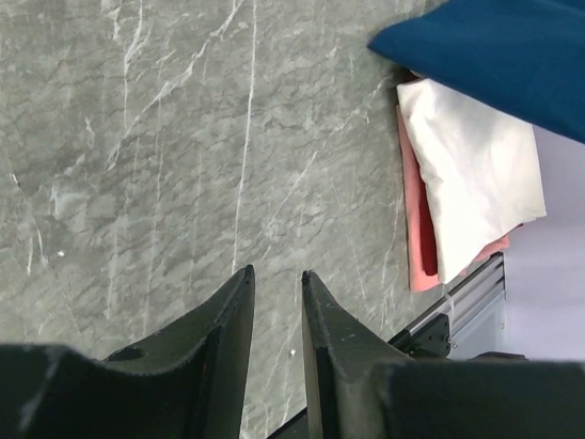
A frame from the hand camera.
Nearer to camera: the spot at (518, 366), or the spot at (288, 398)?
The spot at (518, 366).
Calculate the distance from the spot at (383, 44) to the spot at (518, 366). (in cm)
46.4 cm.
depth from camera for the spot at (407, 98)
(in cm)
44.2 cm.
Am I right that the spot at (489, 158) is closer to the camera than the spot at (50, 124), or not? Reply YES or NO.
NO.
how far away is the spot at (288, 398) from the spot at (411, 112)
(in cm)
32.9 cm.
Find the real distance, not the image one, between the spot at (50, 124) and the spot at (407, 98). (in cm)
33.3 cm.
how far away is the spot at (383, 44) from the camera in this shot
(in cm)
44.5 cm.
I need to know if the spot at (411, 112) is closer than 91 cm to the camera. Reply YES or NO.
YES.
